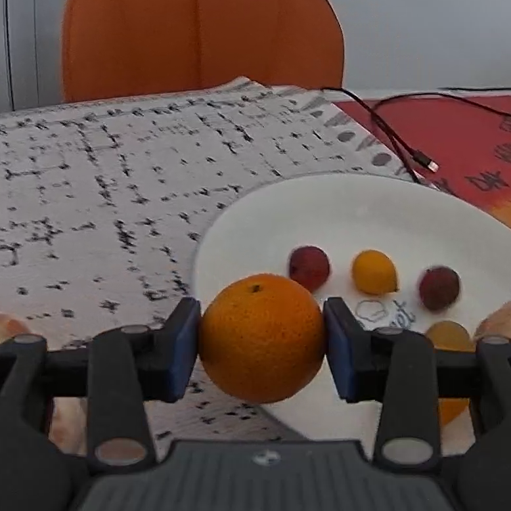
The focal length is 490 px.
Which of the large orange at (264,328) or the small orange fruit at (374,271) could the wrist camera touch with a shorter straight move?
The large orange.
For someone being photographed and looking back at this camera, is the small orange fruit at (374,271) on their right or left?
Left.
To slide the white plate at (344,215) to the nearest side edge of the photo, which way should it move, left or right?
Right.
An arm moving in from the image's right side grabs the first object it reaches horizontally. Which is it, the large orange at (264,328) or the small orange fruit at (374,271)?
The small orange fruit.
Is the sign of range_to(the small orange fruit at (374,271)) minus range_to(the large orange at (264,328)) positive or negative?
Positive.
